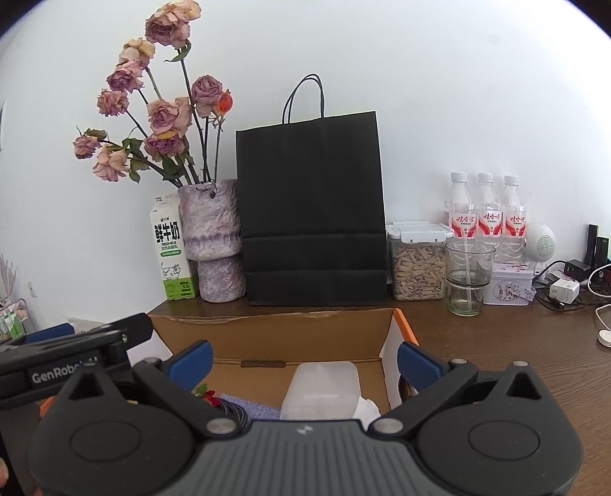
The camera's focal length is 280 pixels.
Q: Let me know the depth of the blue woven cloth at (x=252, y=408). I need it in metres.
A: roughly 0.258 metres
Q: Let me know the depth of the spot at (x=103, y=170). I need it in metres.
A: roughly 0.394 metres
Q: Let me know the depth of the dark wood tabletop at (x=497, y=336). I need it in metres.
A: roughly 0.334 metres
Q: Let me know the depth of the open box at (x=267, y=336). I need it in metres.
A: roughly 0.336 metres
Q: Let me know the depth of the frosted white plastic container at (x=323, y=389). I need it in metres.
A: roughly 0.220 metres
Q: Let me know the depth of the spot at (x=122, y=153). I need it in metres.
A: roughly 0.412 metres
